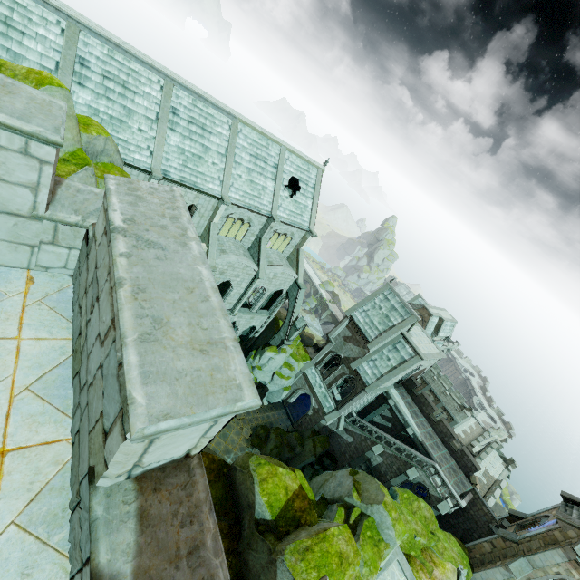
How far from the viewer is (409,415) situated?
32.4 metres

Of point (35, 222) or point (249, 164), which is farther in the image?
point (249, 164)

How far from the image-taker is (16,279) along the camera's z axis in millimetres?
3215

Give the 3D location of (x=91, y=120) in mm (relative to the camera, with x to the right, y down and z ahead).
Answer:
(-9378, -8005, 13734)

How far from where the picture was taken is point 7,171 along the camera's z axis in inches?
104

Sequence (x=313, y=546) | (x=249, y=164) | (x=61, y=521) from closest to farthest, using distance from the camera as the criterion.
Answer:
(x=61, y=521)
(x=313, y=546)
(x=249, y=164)

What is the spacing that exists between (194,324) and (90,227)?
234cm

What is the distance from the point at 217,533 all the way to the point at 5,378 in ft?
7.50

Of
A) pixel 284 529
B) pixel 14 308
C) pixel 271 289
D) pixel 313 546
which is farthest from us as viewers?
pixel 271 289

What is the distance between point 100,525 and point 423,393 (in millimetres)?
38446

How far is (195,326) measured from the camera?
186 centimetres

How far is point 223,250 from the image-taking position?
28328 mm

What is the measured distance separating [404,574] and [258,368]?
72.2 feet

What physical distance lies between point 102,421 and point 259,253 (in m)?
29.5

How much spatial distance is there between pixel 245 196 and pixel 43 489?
2796cm

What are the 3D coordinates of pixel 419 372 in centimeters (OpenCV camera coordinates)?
(1588, 1008, 3566)

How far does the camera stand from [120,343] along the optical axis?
160 centimetres

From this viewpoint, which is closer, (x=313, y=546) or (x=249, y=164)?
(x=313, y=546)

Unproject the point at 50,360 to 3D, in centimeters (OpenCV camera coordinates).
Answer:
(-235, 69, 284)

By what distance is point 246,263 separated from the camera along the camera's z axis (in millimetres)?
29047

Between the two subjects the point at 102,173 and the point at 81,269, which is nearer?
the point at 81,269

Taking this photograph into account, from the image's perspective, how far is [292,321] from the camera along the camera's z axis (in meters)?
34.5

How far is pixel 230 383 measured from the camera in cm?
168
